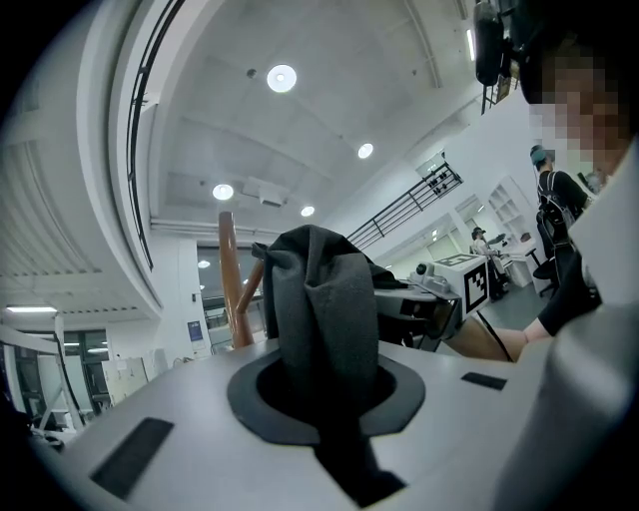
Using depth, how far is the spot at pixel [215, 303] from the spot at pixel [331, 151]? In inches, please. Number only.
234.2
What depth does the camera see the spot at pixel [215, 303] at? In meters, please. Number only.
3.606
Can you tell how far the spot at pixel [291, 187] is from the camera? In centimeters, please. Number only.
517.5
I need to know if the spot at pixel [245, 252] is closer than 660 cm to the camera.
yep
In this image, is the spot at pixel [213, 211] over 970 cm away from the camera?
nope
